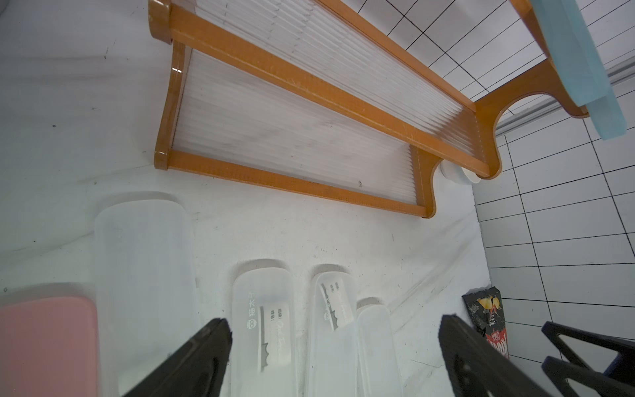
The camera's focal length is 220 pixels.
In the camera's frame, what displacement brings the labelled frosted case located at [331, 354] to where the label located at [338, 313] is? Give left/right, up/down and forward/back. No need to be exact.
right by 1 cm; up by 5 cm; forward by 2 cm

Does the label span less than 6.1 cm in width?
yes

